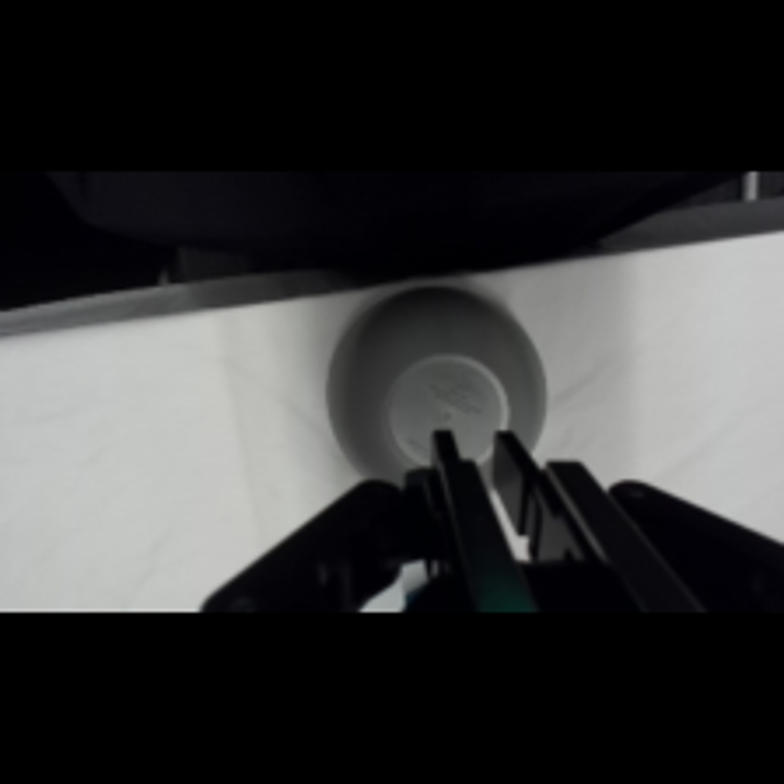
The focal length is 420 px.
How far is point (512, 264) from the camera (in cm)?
32.5
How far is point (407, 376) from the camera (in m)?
0.28
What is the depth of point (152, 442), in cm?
33.9
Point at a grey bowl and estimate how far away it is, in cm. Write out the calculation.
Location: (421, 362)
Edges: (331, 400), (537, 359)
Size in the image = √((537 - 331)² + (400 - 359)²) = 210 px
Real size ≈ 15.2 cm
Depth = focal length × real size / size in the image = 420 × 15.2 / 210 = 30.4 cm
